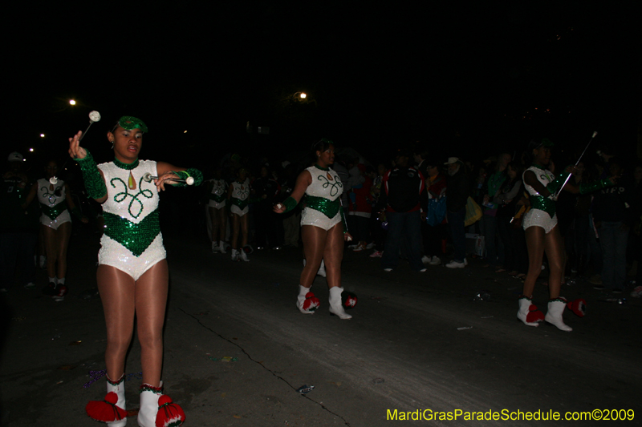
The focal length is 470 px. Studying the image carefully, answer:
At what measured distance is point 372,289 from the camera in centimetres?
772

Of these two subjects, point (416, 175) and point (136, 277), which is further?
point (416, 175)

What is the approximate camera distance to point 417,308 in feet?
21.3

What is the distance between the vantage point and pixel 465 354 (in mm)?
4680

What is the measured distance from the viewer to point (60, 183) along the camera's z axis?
7375 millimetres

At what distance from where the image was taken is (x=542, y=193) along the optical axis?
550 cm

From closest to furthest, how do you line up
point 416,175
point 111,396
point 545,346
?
point 111,396
point 545,346
point 416,175

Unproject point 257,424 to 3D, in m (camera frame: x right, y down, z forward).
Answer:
(-0.45, 1.50, 3.34)

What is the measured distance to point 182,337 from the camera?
5246mm

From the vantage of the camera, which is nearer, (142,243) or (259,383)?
(142,243)

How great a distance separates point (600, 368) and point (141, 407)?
398cm

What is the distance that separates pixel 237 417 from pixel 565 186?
4.57 metres

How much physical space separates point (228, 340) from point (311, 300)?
1.28 m

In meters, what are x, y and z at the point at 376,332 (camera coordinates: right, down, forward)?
(0.64, 1.37, 5.41)

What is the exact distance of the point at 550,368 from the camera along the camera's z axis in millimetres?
4332

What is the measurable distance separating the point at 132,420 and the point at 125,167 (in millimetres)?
1859

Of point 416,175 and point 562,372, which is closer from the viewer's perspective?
point 562,372

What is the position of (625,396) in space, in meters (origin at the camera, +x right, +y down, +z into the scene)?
(2.45, 1.47, 3.78)

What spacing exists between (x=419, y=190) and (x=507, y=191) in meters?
1.64

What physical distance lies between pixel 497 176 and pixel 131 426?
26.4 ft

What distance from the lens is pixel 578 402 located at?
3664 mm

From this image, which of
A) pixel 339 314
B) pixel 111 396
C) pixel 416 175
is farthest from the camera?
pixel 416 175

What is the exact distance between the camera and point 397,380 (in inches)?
160
